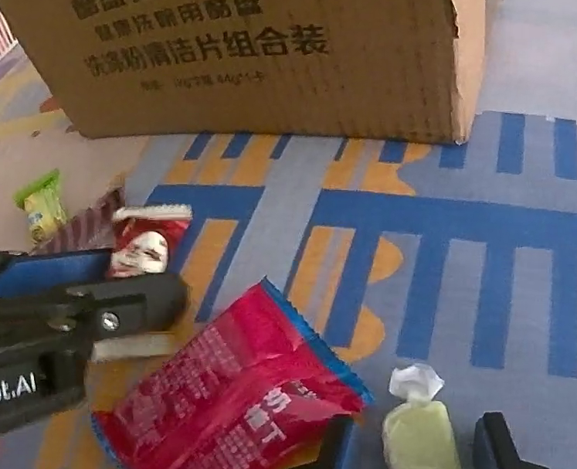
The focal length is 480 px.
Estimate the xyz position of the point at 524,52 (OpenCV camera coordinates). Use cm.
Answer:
(11.4, -9.8, 21.1)

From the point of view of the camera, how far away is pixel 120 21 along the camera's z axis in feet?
0.609

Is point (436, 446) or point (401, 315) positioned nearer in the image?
point (436, 446)

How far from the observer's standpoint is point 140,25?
7.24 inches

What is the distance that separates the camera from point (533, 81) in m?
0.195

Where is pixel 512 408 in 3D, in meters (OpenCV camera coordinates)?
(0.060, 0.048, 0.114)

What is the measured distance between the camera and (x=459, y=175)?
171 millimetres

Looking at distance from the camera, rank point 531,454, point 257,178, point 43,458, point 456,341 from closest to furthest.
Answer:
point 531,454
point 456,341
point 43,458
point 257,178

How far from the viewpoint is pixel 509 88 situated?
0.640 ft

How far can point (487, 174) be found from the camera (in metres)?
0.167

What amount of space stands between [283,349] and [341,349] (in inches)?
0.75

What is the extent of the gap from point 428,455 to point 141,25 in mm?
192

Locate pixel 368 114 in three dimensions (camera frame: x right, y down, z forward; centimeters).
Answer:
(3.0, -4.8, 18.3)

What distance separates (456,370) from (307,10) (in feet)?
0.414

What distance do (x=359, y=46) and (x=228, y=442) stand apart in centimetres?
13.2

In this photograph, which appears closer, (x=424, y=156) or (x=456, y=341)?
(x=456, y=341)

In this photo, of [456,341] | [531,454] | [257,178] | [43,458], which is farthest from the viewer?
[257,178]

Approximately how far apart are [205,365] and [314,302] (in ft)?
0.141

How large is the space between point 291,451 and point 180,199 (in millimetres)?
128

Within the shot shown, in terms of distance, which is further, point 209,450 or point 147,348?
point 147,348

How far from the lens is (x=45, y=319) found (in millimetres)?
110

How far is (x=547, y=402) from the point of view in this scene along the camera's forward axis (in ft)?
0.363

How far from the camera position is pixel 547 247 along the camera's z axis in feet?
0.460
